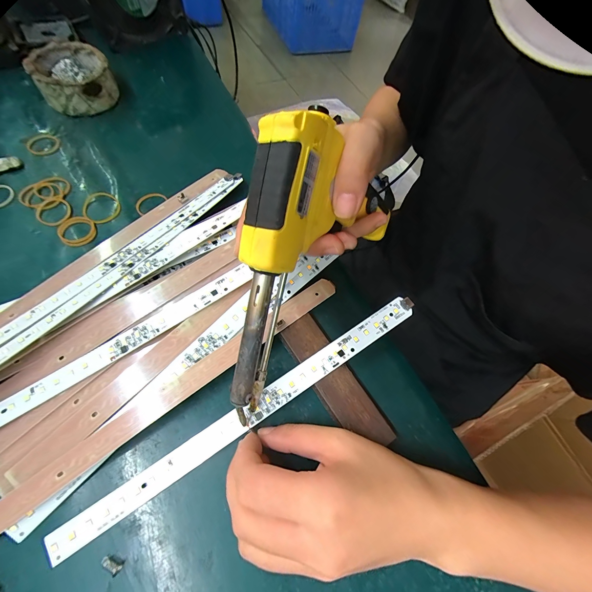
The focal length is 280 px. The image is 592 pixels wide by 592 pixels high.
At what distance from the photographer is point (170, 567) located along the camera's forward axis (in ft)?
0.557

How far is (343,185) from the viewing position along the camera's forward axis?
0.537 ft

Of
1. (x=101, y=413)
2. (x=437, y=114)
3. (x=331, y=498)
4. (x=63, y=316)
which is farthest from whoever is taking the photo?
(x=437, y=114)

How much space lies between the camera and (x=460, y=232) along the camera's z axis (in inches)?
9.13

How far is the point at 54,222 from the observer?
0.272 meters

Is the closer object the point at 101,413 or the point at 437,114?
the point at 101,413

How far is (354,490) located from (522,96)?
24.9 cm

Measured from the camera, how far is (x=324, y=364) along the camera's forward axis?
8.33 inches

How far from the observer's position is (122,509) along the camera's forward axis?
177mm

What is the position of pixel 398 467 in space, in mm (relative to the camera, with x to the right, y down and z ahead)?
(60, 100, 162)

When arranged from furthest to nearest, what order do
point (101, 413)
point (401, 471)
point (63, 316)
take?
point (63, 316), point (101, 413), point (401, 471)

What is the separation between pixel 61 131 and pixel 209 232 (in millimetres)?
269

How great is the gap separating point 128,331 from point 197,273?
6.7cm

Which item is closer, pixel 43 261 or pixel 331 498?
pixel 331 498

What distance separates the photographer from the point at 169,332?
20.9 cm

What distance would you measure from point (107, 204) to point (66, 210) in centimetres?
3.6

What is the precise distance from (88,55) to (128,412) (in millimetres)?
451

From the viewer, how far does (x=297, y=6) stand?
1.909 m

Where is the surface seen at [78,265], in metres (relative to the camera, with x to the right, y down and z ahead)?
(-0.188, -0.026, 0.242)

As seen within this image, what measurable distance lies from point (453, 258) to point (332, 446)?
187 mm

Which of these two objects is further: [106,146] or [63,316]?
[106,146]

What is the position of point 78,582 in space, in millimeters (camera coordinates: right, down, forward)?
(-128, 169, 164)

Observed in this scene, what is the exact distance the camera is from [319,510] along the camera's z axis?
0.434 feet
